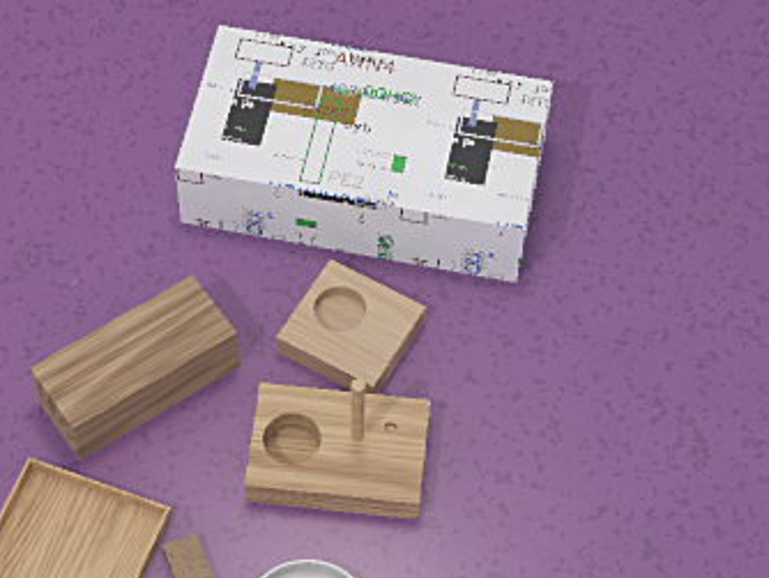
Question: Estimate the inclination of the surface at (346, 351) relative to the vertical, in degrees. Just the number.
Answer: 90

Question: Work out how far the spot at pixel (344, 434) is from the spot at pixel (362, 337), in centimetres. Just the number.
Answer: 6.2

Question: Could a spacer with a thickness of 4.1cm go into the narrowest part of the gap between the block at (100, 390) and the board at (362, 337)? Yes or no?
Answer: no

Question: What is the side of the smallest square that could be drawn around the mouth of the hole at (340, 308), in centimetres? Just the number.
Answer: 2.9

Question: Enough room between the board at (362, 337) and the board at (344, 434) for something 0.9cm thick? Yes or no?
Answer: no

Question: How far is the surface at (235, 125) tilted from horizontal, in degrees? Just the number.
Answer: 0

